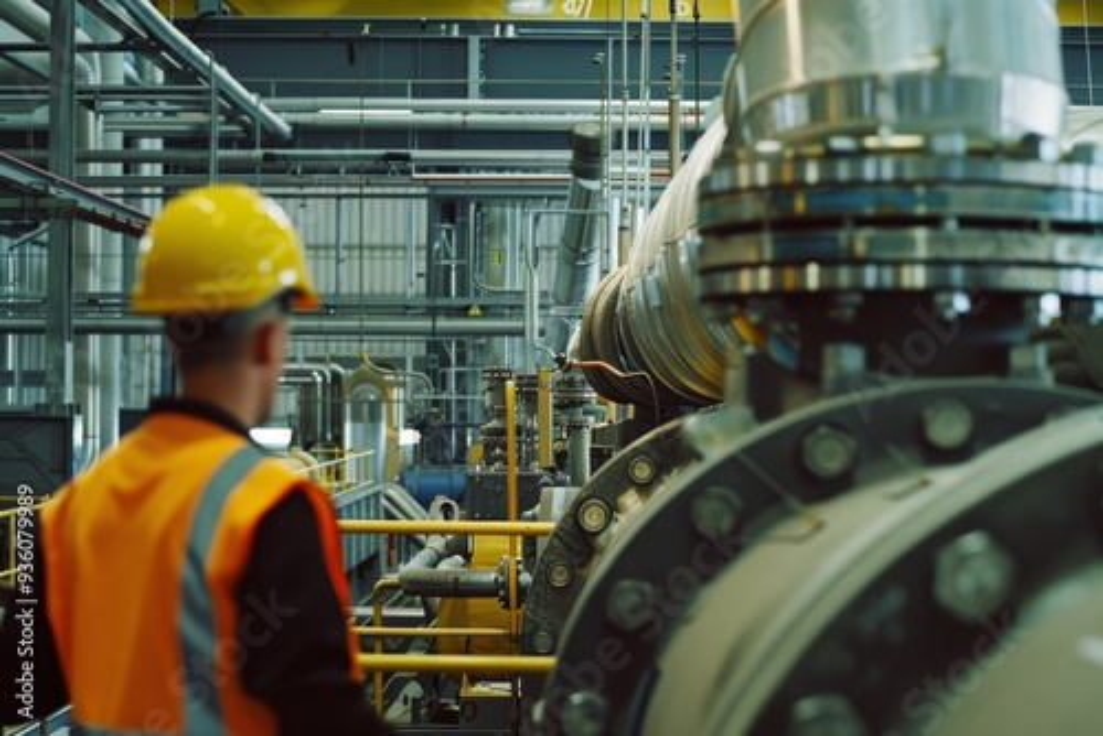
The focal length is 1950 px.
Q: how far is the yellow hard hat at pixel 219,254 from point 936,611 in real life
(in metres) Return JSON.
A: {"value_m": 1.44}
Q: Find the distance between the yellow hard hat and the camera. (in metres) Return JSON.
A: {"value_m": 3.59}
Q: Point 786,307 is how far from the camera in metres? Return JSON.
A: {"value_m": 3.65}
Q: what's the real distance point 786,307 to point 810,309
(in metres) Return JSON.
A: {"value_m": 0.05}
Q: What's the range from the camera to point 810,309 in metres? Return JSON.
A: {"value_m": 3.63}
Q: I want to know how far point 936,611 is from the camera. (in metres) Return JSON.
A: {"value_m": 3.20}
